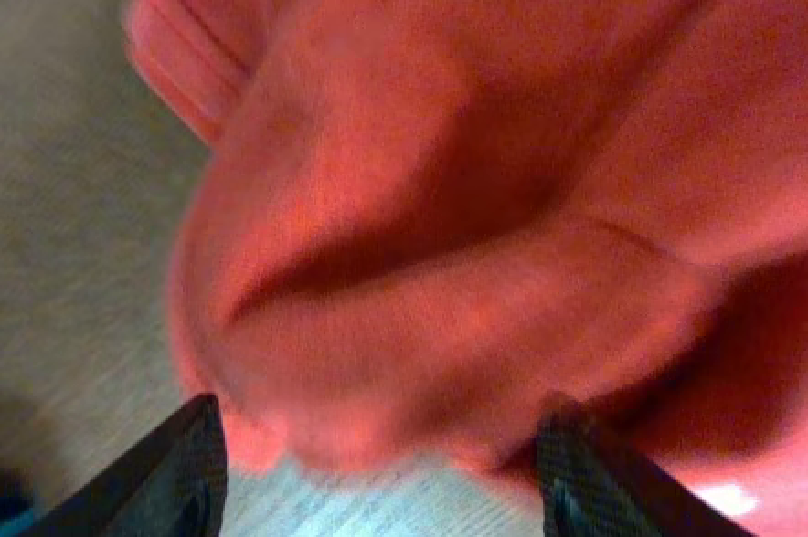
Operator: From the jaws, how far left or right is the shirt located at <532, 212>, in inches?
Robot: 1.5 in to the right
Operator: How far must you still advance to be level with the shirt located at <532, 212>, in inches?
Robot: around 2.4 in
